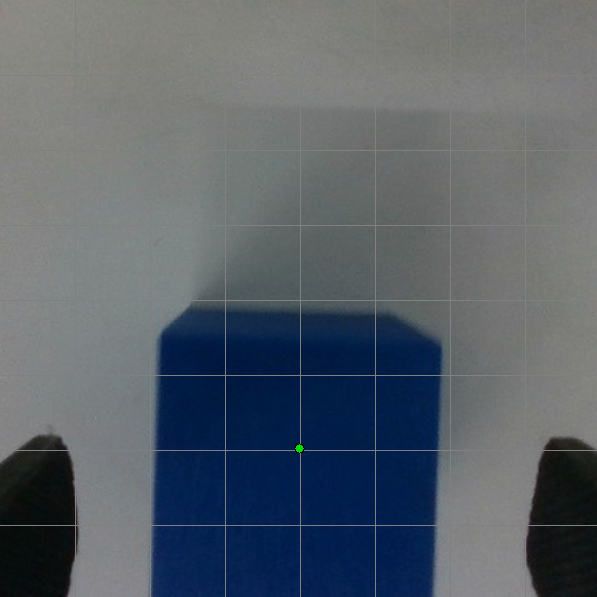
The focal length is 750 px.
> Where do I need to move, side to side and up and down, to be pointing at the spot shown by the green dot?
Right: 0.1 cm, then up: 0.5 cm.
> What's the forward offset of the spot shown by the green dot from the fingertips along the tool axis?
0.8 cm.
